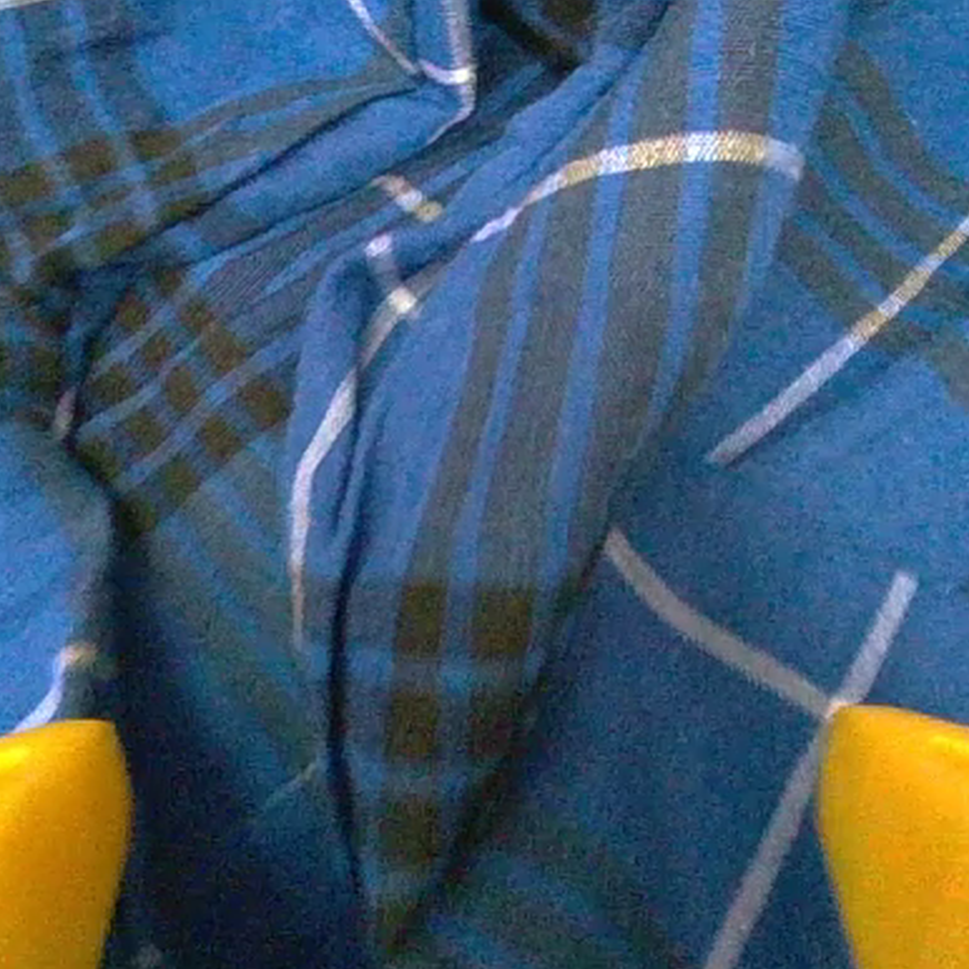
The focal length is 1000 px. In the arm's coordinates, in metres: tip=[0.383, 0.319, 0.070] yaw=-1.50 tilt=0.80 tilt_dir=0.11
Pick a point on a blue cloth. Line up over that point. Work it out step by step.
Blue cloth: at (237, 340)
Going straight down, the gripper lands at: (475, 763)
Error right in the image ≈ -0.034 m
Error up in the image ≈ 0.060 m
Image right, in the arm's axes = (cos(yaw), sin(yaw)) = (cos(-1.50), sin(-1.50)) = (0.071, -0.997)
Image up, in the arm's axes = (-sin(yaw), cos(yaw)) = (0.997, 0.071)
Move = error right · image right + error up · image up = -0.034 · (0.071, -0.997) + 0.060 · (0.997, 0.071) = (0.057, 0.038) m
New position = tip + move = (0.383, 0.319) + (0.057, 0.038) = (0.440, 0.357) m
Distance to move = √(0.057² + 0.038²) = 0.069 m
Lined up before the move (within 0.02 m)? 0.069 ≥ 0.02, so no
